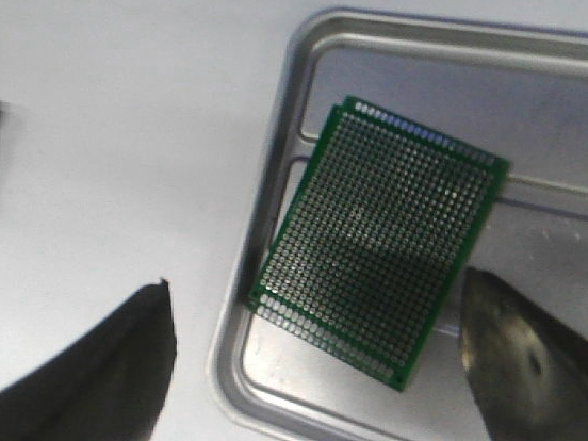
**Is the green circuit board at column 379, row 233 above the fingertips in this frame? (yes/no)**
yes

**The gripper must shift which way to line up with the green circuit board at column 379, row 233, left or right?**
right

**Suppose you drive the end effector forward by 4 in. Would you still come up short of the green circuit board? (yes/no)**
no

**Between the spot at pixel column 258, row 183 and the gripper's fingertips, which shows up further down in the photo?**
the gripper's fingertips

